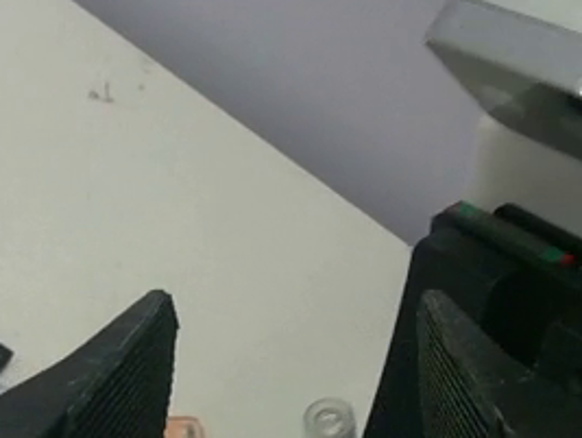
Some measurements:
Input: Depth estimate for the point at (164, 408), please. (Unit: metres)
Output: The camera sees the point at (164, 408) at a depth of 0.142 metres.
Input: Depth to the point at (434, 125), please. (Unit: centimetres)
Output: The z-distance from the camera to the point at (434, 125) is 81.8 centimetres.
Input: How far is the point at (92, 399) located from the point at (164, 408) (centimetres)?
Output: The estimated distance from the point at (164, 408) to the point at (92, 399) is 4.3 centimetres.
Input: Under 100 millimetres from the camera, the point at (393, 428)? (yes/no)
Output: No.
